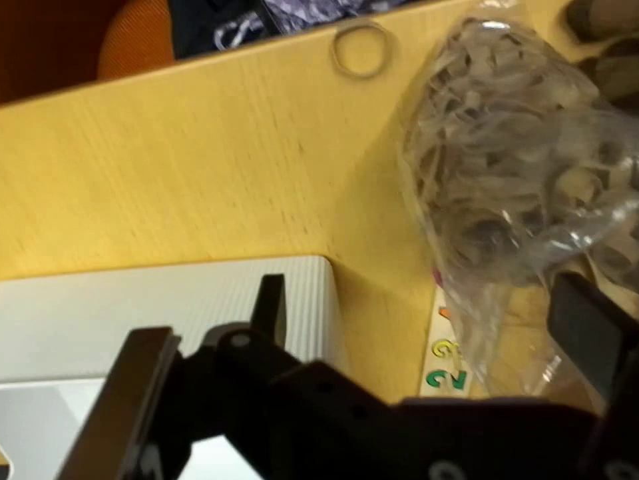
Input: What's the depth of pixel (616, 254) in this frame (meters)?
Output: 0.247 meters.
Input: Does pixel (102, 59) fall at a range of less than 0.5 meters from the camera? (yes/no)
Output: No.
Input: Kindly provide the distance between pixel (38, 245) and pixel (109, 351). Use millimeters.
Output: 178 millimeters.
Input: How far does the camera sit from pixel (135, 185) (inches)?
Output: 17.7 inches.
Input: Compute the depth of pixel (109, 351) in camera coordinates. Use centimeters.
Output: 38.8 centimeters.
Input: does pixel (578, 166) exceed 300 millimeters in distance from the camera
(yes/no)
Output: No.
